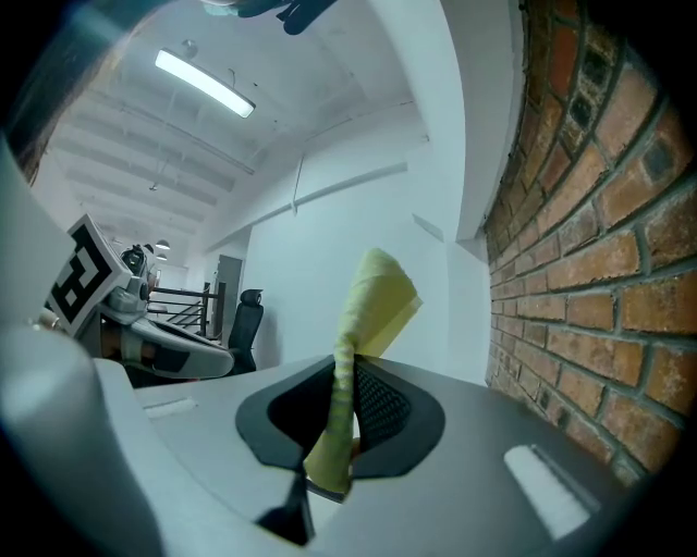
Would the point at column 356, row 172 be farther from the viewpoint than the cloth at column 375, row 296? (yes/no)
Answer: yes
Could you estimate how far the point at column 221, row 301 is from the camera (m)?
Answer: I'd say 2.789 metres.
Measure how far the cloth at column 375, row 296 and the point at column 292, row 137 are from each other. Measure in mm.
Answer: Roughly 3042 millimetres in a straight line.
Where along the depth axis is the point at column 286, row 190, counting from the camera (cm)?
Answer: Roughly 188.9 centimetres from the viewpoint.
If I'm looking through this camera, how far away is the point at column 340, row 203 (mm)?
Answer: Around 1430 millimetres.
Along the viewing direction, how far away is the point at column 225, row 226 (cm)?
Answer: Maybe 292.3 centimetres.
